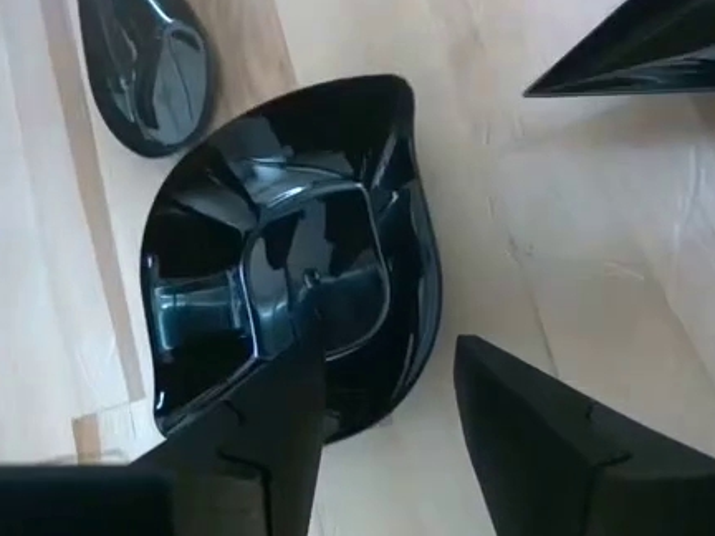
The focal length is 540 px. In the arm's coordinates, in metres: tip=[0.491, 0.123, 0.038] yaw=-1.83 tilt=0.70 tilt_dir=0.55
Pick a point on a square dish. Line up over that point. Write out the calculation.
Square dish: at (292, 262)
Going straight down, the gripper lands at: (392, 356)
Offset right in the image ≈ -0.021 m
Offset up in the image ≈ 0.019 m
Image right, in the arm's axes = (cos(yaw), sin(yaw)) = (cos(-1.83), sin(-1.83)) = (-0.256, -0.967)
Image up, in the arm's axes = (-sin(yaw), cos(yaw)) = (0.967, -0.256)
Move = offset right × image right + offset up × image up = -0.021 × (-0.256, -0.967) + 0.019 × (0.967, -0.256) = (0.024, 0.015) m
New position = tip + move = (0.491, 0.123) + (0.024, 0.015) = (0.515, 0.138) m
Length of the move = √(0.024² + 0.015²) = 0.028 m
Lined up before moving (within 0.02 m)? 0.028 ≥ 0.02, so no
